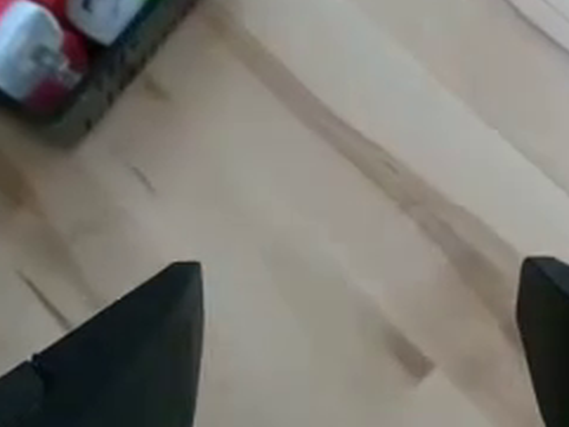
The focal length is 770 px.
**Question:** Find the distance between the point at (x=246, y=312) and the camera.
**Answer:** Around 0.277 metres

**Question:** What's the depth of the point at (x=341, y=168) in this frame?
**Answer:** Around 0.302 metres

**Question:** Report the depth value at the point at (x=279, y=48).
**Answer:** Around 0.322 metres

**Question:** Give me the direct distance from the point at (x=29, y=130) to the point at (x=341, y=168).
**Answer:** Around 0.122 metres

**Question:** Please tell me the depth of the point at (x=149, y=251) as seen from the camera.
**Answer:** Around 0.284 metres

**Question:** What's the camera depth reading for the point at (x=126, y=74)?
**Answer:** Around 0.291 metres

